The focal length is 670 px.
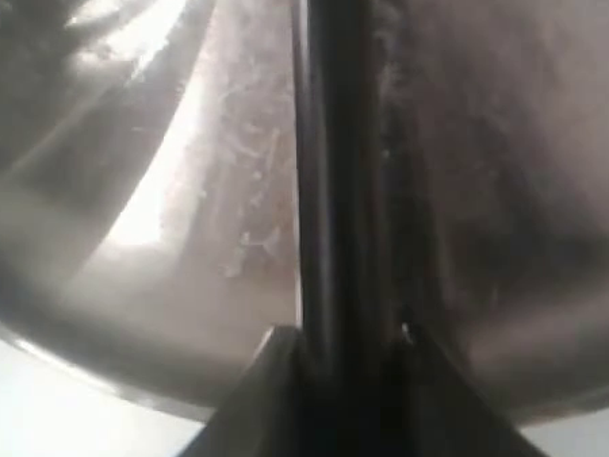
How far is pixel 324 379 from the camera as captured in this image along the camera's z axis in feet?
0.335

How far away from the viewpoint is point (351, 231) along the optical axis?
0.335ft

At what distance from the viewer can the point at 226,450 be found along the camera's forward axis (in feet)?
0.256

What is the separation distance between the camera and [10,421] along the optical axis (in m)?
0.167

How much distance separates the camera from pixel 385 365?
0.337 ft

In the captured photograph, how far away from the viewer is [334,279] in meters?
0.102

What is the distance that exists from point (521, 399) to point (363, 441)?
4.6 cm

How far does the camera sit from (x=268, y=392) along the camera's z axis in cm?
9.2

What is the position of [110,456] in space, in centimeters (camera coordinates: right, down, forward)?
(-4.6, 5.4, 16.2)

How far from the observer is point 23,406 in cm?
16.5

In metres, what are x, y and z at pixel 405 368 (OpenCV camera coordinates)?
(0.015, 0.021, 0.100)
